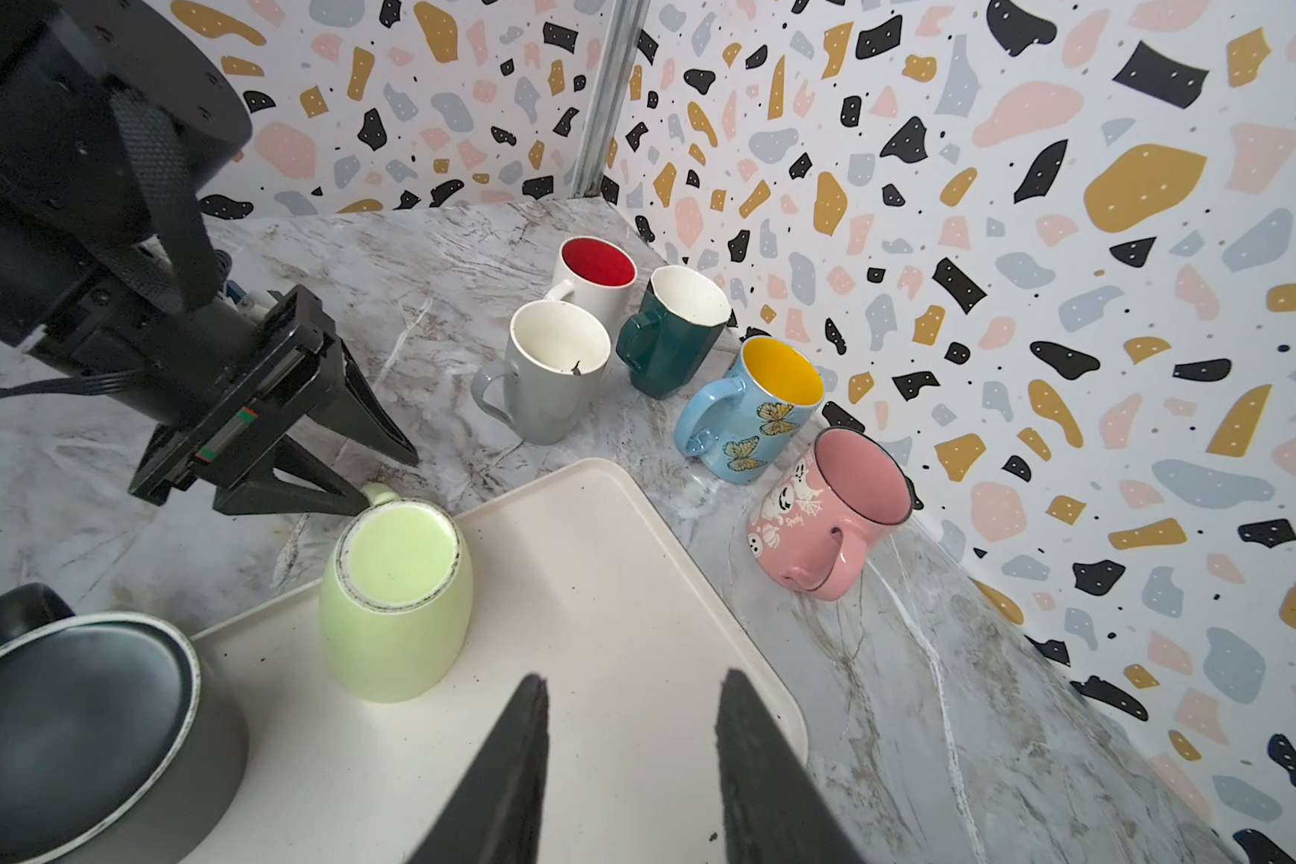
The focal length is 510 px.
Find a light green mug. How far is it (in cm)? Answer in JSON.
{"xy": [398, 585], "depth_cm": 24.3}
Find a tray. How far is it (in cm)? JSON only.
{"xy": [603, 612], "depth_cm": 37.5}
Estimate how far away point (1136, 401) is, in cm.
42.9
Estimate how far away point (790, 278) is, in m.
0.630
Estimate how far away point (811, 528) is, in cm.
39.2
